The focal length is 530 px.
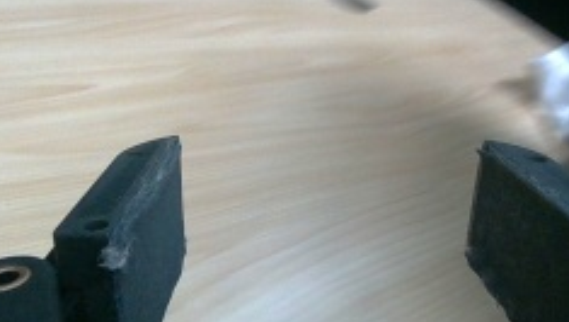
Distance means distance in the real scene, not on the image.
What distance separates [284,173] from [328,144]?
0.164 feet

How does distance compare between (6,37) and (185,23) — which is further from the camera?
(185,23)

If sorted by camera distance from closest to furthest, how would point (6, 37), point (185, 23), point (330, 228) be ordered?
point (330, 228)
point (6, 37)
point (185, 23)

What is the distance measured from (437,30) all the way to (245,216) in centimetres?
38.5

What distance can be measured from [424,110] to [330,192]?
15.2 cm

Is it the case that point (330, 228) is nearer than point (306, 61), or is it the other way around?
point (330, 228)

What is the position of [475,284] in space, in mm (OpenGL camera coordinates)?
(105, -68, -290)

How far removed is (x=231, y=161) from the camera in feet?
1.036

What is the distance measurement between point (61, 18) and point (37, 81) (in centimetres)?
8.5

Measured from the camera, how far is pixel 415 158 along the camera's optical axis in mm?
370

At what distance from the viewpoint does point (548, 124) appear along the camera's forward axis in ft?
1.538

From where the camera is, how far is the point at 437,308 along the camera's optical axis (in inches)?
10.60

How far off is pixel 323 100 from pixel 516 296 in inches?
12.40

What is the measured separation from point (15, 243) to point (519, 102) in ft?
1.416

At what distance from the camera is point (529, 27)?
0.665 m

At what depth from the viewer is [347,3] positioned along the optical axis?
56.1cm

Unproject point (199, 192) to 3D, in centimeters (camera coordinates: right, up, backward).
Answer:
(-4.6, -1.7, -28.8)

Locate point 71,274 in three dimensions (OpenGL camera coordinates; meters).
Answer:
(-0.029, -0.016, -0.072)

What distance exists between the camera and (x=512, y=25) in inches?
25.86

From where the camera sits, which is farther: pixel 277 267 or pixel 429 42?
pixel 429 42

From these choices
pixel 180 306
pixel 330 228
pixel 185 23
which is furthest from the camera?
pixel 185 23

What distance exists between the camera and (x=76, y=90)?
326mm

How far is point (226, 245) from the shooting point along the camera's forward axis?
265 mm
